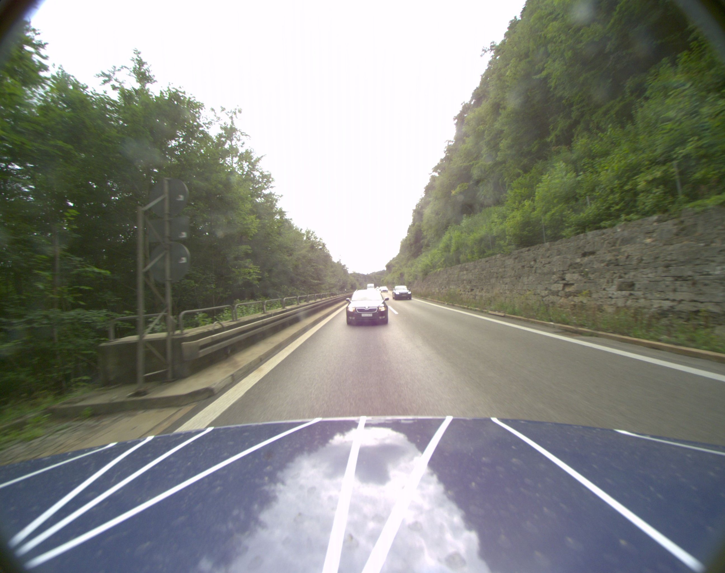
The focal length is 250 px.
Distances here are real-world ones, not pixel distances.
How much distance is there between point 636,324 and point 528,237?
7.68 meters

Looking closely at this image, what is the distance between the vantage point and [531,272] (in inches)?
464

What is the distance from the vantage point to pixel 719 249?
5.50 meters

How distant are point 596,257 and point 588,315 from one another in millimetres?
2157

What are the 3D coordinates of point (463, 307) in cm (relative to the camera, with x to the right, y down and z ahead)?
(653, 116, 1671)

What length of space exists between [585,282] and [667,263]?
2.34m

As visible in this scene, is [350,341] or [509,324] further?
[509,324]

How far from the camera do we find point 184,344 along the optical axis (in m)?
4.37

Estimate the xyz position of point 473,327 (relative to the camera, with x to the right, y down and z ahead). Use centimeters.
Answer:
(413, 145, 959)

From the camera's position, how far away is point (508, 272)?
1373 centimetres

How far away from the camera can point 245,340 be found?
239 inches

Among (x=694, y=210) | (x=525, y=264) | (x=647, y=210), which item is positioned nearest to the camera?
(x=694, y=210)

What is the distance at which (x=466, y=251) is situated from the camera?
2184 centimetres

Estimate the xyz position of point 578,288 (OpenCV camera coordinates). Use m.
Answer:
(7.52, -0.03, 8.94)

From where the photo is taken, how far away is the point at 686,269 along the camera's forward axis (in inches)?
237

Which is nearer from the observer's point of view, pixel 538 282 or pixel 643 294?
pixel 643 294

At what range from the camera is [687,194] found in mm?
6781

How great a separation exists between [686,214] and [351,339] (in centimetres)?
920

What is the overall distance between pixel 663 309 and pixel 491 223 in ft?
44.2

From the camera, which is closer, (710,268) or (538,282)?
(710,268)

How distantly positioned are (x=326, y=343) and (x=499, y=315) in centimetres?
861

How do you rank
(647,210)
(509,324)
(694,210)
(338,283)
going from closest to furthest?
1. (694,210)
2. (647,210)
3. (509,324)
4. (338,283)

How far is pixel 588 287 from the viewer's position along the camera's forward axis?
338 inches
